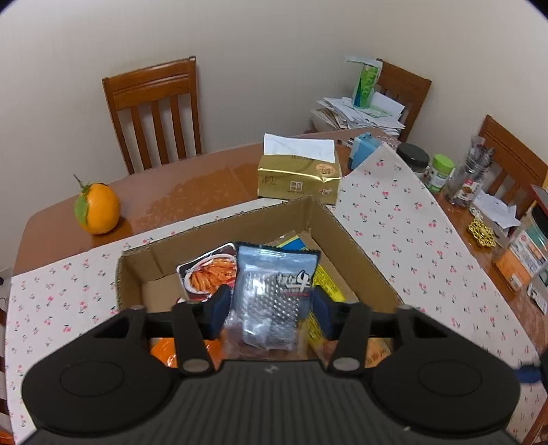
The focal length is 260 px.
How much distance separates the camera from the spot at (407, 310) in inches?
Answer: Its depth is about 3.5 inches.
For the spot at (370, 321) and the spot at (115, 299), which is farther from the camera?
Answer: Looks like the spot at (115, 299).
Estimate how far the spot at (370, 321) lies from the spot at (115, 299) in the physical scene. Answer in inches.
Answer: About 12.4 inches.
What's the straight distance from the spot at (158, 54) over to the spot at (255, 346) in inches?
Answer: Close to 42.4 inches.
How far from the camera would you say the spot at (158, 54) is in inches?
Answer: About 29.9 inches.
